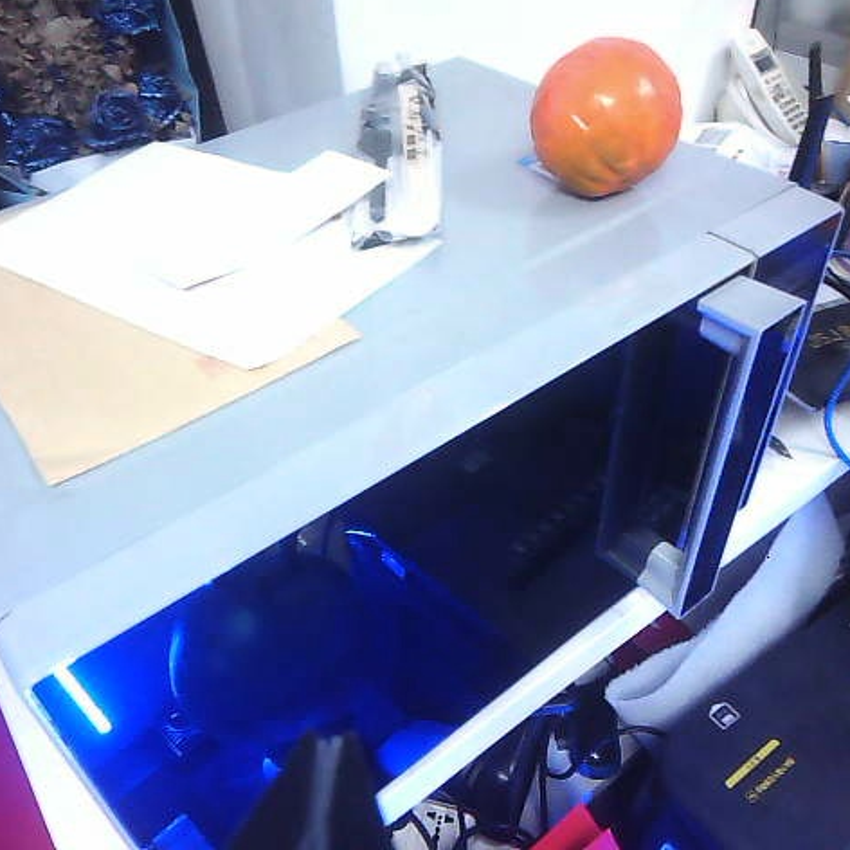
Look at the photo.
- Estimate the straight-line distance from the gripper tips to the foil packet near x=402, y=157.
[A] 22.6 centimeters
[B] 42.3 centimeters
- B
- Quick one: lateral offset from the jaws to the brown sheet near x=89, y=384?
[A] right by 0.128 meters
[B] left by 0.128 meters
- B
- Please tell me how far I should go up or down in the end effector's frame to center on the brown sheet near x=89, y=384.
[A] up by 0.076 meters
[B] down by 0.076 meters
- B
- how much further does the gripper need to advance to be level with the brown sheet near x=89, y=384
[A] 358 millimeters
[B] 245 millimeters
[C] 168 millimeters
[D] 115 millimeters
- B
